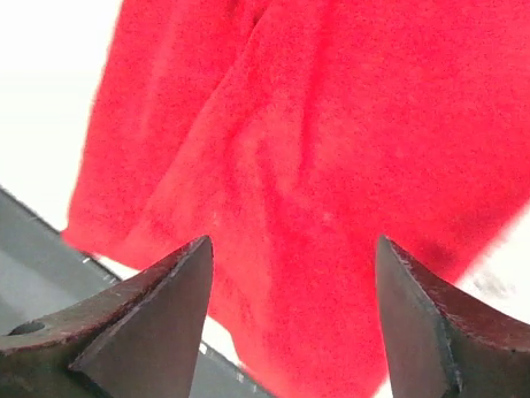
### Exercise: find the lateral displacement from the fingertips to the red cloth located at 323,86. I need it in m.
right 0.011 meters

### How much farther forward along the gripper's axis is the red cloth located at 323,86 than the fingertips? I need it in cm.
around 7.7 centimeters

